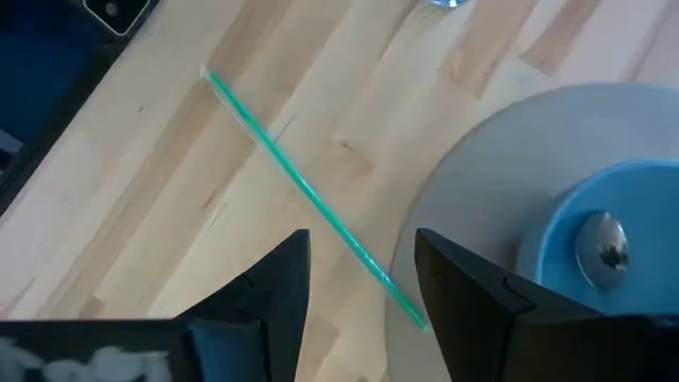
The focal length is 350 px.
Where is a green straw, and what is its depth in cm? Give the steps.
Position in the image: (297, 181)
Edges: (202, 67), (426, 331)
Apparent size = √((426 - 202)² + (331 - 67)²) = 346 px
Actual size ≈ 27.1 cm
Depth = focal length × actual size / apparent size = 350 × 27.1 / 346 = 27.4 cm
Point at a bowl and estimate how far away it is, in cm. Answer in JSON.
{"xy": [614, 229], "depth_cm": 24.2}
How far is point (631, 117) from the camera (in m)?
0.28
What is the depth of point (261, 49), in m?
0.28
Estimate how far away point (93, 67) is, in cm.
27.6
